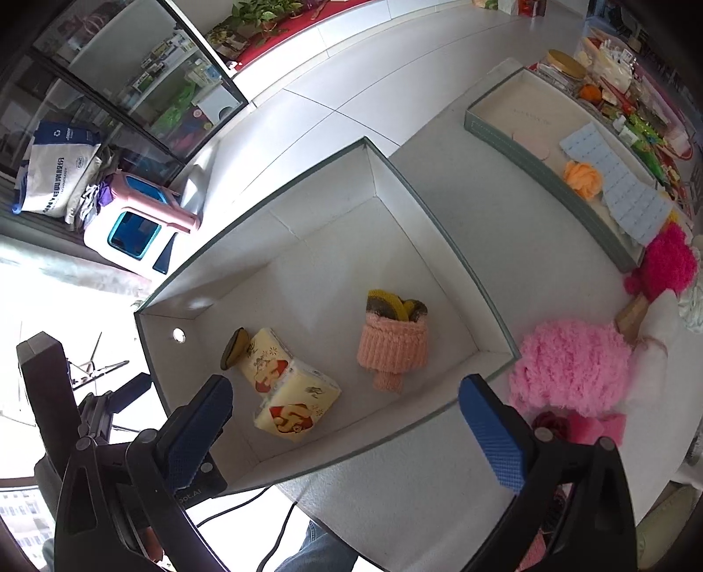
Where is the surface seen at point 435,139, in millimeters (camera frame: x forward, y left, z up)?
(279, -113, 200)

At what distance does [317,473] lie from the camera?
0.832 feet

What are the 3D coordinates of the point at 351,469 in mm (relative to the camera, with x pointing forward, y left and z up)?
(248, -8, -178)

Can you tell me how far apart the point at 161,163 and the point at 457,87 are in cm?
144.5

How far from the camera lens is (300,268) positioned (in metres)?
0.287

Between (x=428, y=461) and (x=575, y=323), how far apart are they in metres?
0.198

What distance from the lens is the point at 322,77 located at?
1.047 metres

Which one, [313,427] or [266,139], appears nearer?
[313,427]

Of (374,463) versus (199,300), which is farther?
(199,300)

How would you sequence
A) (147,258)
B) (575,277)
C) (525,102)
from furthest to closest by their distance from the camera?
1. (147,258)
2. (525,102)
3. (575,277)

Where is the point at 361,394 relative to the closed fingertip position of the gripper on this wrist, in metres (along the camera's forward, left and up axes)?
(0.126, -0.016, -0.055)

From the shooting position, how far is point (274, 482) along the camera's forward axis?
16.7cm

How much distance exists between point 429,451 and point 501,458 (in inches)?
7.78

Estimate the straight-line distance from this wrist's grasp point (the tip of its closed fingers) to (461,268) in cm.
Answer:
10.6

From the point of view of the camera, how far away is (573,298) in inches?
8.56

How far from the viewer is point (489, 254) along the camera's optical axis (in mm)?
249

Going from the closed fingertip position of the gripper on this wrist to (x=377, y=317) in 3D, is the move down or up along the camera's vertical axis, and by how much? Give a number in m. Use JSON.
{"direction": "up", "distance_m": 0.024}

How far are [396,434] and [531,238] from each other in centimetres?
24.4

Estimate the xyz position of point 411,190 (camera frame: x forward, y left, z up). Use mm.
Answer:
(177, -48, 79)

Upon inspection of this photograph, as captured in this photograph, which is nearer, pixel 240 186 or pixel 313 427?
pixel 313 427

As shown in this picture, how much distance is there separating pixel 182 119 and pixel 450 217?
1.331 meters

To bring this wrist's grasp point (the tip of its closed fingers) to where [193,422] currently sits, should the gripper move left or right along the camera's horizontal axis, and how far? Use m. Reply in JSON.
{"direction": "left", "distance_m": 0.052}

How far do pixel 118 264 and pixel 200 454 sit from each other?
1.215m

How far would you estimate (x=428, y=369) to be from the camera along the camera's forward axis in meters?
0.246

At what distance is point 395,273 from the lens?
0.868 feet

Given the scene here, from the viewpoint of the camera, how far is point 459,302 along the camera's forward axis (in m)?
0.223

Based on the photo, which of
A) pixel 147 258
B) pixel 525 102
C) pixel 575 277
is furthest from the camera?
pixel 147 258
